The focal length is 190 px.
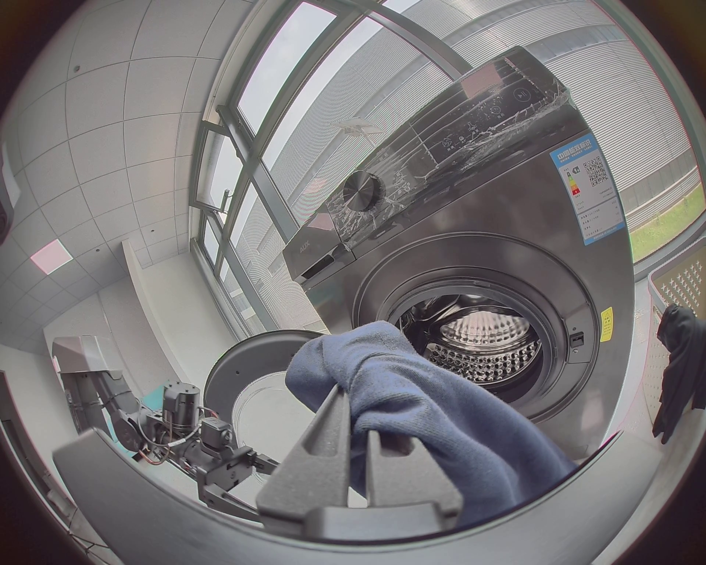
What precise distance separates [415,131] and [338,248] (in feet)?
0.71

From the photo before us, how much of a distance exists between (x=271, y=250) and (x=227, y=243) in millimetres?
1191

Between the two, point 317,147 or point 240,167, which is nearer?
point 317,147

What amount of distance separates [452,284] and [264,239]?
2010mm

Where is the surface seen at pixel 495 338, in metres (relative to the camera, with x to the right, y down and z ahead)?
(0.442, 0.178, 0.498)

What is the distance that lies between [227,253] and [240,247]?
0.35m

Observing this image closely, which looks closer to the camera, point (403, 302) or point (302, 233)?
point (403, 302)

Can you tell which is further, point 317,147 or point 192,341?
point 192,341

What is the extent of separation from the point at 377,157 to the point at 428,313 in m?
0.54

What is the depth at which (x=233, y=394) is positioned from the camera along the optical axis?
0.34 meters

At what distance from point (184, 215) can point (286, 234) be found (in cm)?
267.3

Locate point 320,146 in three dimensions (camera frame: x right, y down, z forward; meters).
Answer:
(-0.227, -0.923, 1.131)

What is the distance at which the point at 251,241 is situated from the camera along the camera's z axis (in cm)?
208.2

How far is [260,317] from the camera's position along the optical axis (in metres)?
2.50

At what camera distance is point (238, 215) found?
2.05 m

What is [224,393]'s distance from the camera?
331 mm

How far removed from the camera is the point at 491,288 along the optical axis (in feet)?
0.73

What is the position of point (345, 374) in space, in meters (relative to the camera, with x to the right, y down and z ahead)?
(-0.004, 0.043, 0.084)

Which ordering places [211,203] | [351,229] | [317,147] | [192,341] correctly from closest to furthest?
[351,229], [317,147], [211,203], [192,341]

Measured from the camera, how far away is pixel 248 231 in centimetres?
204.7

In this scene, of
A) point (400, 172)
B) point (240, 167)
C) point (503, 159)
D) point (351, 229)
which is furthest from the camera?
point (240, 167)

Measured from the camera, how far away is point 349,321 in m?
0.42

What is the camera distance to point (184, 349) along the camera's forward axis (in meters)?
2.50
